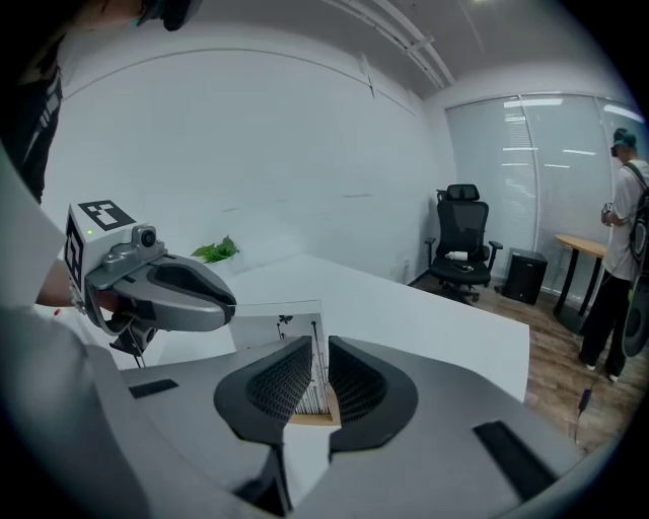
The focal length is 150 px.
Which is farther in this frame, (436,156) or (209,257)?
(436,156)

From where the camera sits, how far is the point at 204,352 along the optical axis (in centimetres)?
26.0

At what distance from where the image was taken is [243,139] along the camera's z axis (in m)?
0.59

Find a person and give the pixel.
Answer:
[620, 253]

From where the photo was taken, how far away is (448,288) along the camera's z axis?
1.39 metres

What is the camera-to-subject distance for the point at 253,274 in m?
0.66

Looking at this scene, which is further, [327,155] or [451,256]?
[451,256]

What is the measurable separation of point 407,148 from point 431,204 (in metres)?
0.79

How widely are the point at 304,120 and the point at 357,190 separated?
56.0 cm

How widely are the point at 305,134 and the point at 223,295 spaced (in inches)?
38.43

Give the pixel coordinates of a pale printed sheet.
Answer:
(276,329)

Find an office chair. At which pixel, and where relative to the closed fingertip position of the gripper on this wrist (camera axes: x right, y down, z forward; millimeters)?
(461, 243), offset (1321, -215, 1045)

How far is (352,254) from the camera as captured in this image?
107.4 centimetres

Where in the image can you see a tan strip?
[312, 419]

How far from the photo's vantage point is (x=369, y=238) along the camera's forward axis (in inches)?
44.80

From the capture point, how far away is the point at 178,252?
0.55 metres

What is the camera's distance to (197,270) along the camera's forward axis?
0.486 ft

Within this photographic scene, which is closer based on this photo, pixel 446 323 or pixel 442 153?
pixel 446 323

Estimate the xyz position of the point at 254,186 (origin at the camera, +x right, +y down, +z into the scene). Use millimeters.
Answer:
(-333, -368, 675)

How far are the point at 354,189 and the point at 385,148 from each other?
0.57 m

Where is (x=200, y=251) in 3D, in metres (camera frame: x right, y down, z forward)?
(-0.521, -0.039, 0.559)
